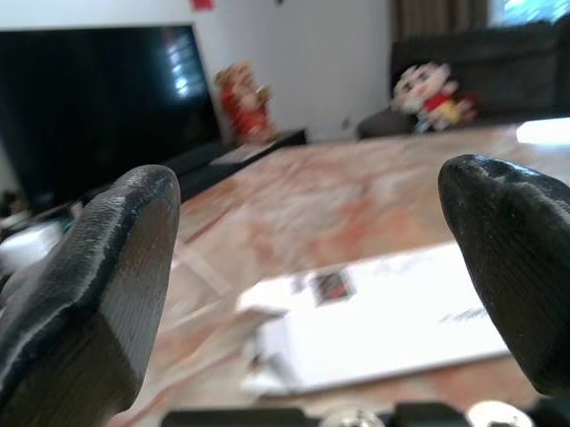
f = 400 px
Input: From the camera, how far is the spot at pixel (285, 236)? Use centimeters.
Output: 50.7
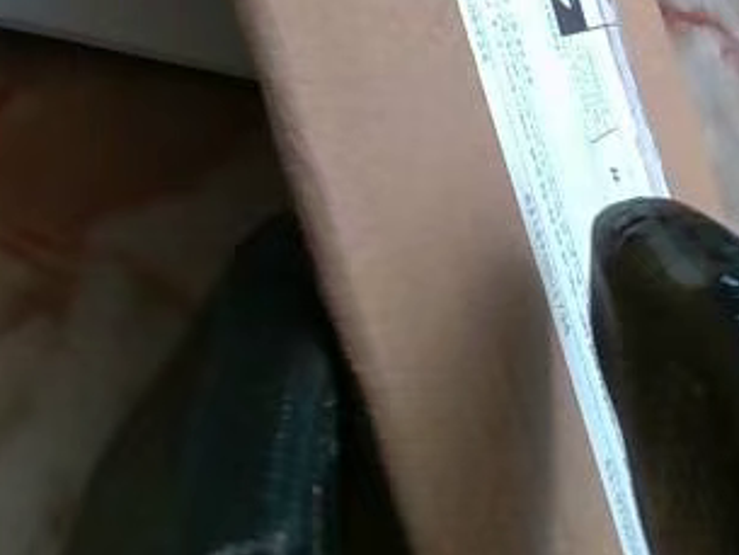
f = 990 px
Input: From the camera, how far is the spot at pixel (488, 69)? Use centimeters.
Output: 11.7
